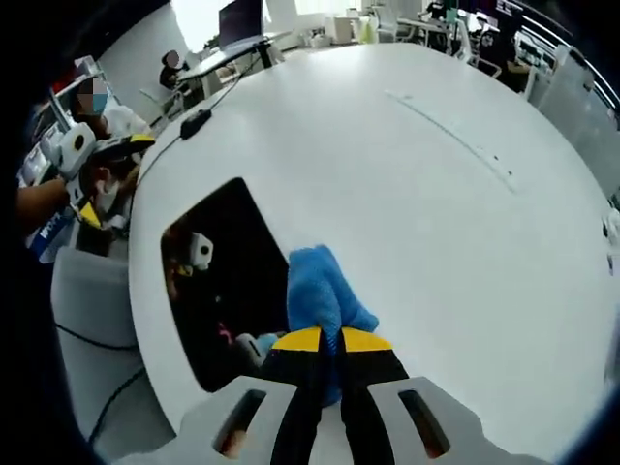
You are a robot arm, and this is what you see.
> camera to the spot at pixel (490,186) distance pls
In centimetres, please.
In camera coordinates, the spot at pixel (490,186) has a depth of 19.8 cm.
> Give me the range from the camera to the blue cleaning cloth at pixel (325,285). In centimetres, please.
The camera sees the blue cleaning cloth at pixel (325,285) at a depth of 12.0 cm.
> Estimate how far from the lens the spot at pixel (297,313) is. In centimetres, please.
The spot at pixel (297,313) is at a depth of 12.4 cm.
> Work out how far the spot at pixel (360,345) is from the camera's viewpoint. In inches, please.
In camera coordinates, the spot at pixel (360,345) has a depth of 3.3 in.
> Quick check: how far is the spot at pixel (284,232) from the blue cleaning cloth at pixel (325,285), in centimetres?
The vector from the spot at pixel (284,232) to the blue cleaning cloth at pixel (325,285) has a length of 10.6 cm.
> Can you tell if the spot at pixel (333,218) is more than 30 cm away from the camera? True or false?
false
